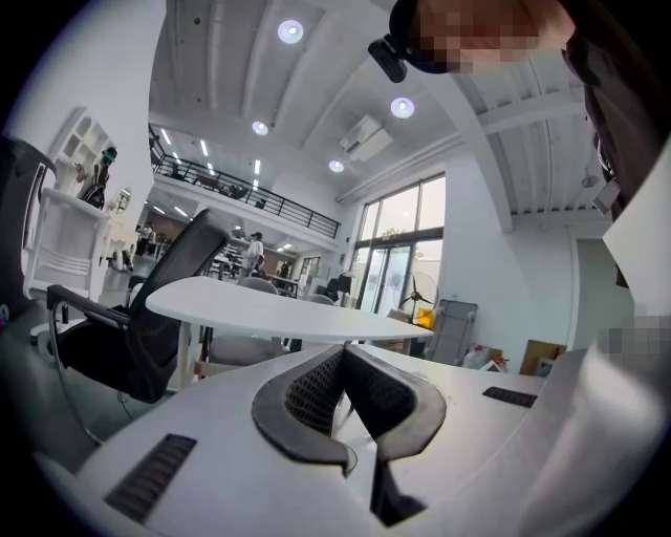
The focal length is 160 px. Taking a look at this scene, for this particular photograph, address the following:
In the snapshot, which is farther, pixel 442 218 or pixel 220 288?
pixel 442 218

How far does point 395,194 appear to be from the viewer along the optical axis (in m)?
4.619

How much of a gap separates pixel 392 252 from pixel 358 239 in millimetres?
1597

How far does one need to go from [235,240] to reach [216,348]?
15.373 feet

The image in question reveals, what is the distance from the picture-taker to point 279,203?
4.999 m

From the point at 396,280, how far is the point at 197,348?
154.11 inches

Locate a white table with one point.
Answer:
(262, 307)

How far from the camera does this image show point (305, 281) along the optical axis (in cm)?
583.4

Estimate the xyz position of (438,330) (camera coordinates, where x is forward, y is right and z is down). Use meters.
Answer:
(2.281, 1.687, 1.066)

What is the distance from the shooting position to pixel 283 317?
18.16 inches

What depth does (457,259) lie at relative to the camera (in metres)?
2.455

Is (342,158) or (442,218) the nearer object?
(442,218)

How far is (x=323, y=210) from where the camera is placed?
19.062ft

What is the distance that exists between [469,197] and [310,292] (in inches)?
203.45

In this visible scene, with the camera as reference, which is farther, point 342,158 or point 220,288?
point 342,158

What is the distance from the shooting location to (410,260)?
11.884 feet

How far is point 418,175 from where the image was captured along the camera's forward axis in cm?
375.1

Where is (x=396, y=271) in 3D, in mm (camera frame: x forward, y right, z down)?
(3904, 1514, 103)
